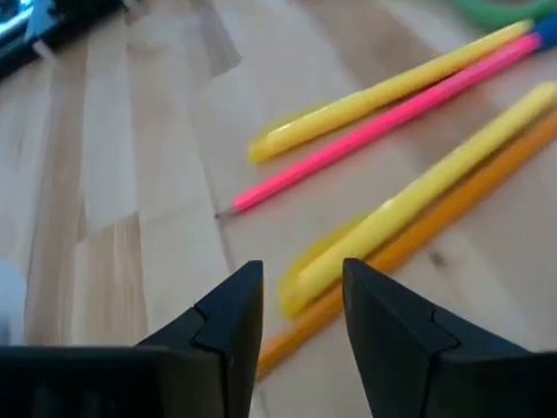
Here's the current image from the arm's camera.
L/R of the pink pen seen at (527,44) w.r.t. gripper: right
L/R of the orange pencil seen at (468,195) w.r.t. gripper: right
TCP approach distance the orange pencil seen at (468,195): 0.035 m
